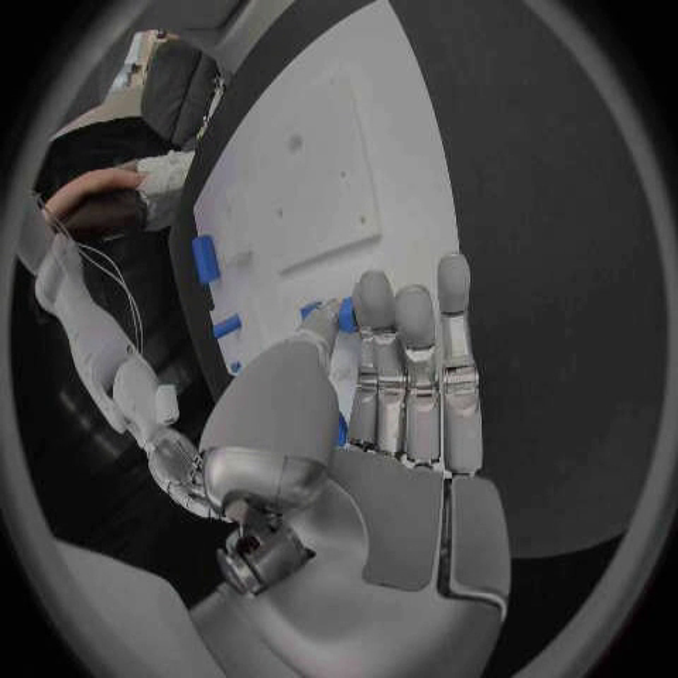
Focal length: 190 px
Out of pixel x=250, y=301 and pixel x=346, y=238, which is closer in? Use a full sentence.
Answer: Between pixel x=346, y=238 and pixel x=250, y=301, the nearer to the camera turns out to be pixel x=346, y=238.
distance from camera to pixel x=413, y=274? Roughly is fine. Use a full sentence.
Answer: Pixel x=413, y=274 has a depth from the camera of 122 millimeters.
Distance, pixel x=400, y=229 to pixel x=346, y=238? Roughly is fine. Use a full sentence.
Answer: A string stretched from pixel x=400, y=229 to pixel x=346, y=238 would measure 37 millimeters.
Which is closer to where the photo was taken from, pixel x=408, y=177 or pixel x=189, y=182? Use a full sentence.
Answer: Comparing pixel x=408, y=177 with pixel x=189, y=182, the nearer to the camera is pixel x=408, y=177.
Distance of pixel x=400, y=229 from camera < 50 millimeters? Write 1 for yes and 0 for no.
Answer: 0
